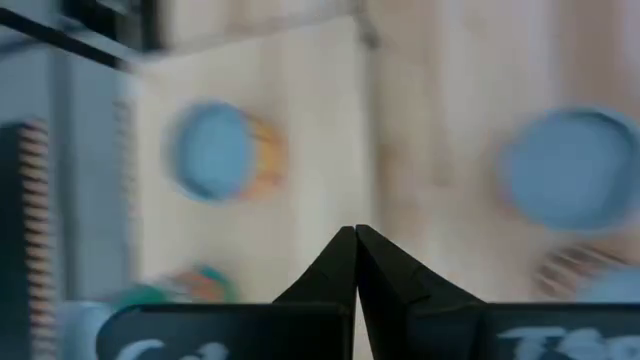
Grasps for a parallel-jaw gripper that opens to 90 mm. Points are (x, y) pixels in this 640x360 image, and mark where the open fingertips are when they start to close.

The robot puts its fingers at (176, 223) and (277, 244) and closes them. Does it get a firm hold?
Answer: No

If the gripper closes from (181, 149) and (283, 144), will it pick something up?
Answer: Yes

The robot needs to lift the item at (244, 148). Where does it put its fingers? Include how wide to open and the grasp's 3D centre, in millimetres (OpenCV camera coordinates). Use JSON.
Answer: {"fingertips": [[221, 214], [237, 93]], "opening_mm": 84, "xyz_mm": [-65, -20, 223]}

